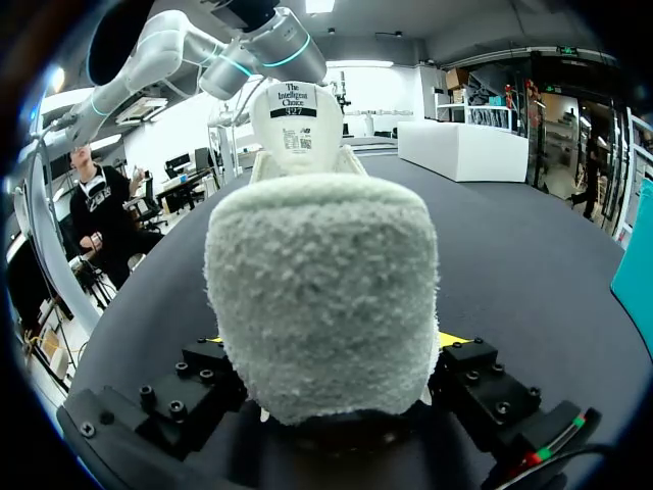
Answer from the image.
<question>Which is closest to the camera between the spot at (349, 113) and the shoe at (320, 286)?
[1] the shoe at (320, 286) [2] the spot at (349, 113)</question>
<answer>[1] the shoe at (320, 286)</answer>
<question>Tell which is farther away: the spot at (211, 192) or the spot at (295, 204).
[1] the spot at (295, 204) [2] the spot at (211, 192)</question>
<answer>[2] the spot at (211, 192)</answer>
<question>Is the spot at (411, 72) in excess of 2 m from the lens?
[1] No [2] Yes</question>
<answer>[2] Yes</answer>
